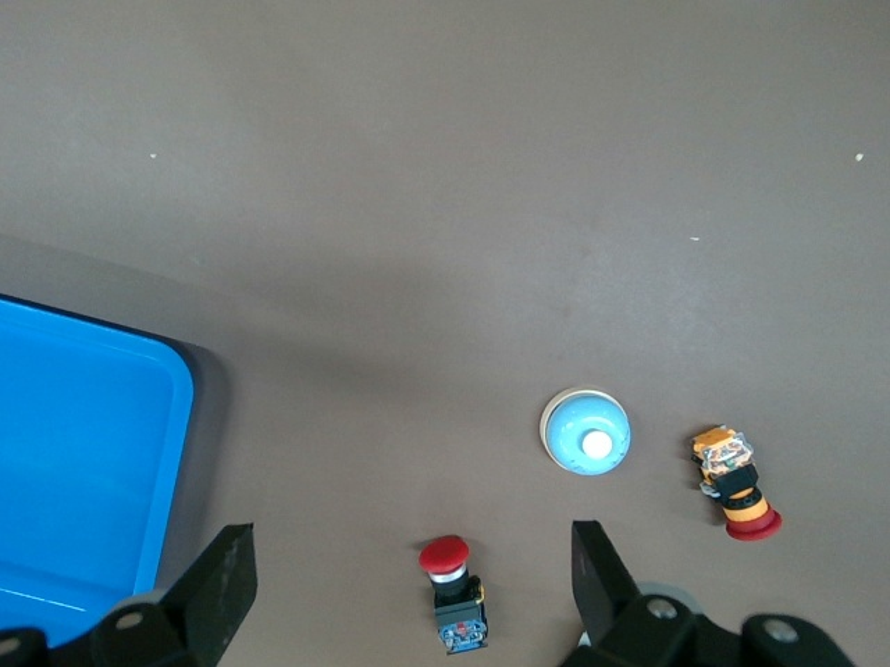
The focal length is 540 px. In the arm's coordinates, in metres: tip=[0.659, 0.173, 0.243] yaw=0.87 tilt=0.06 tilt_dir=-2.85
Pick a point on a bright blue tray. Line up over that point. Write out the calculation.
Bright blue tray: pixel (93, 395)
Where the gripper would land: (446, 387)
Error right in the image ≈ -0.273 m
Error up in the image ≈ -0.005 m
Image right, in the arm's axes = (cos(yaw), sin(yaw)) = (cos(0.87), sin(0.87)) = (0.645, 0.764)
Image up, in the arm's axes = (-sin(yaw), cos(yaw)) = (-0.764, 0.645)
Move = error right · image right + error up · image up = -0.273 · (0.645, 0.764) + (-0.005) · (-0.764, 0.645) = (-0.172, -0.212) m
New position = tip + move = (0.659, 0.173) + (-0.172, -0.212) = (0.487, -0.039) m
Length of the move = √((-0.172)² + (-0.212)²) = 0.273 m
Lined up already (within 0.02 m)? 0.273 ≥ 0.02, so no
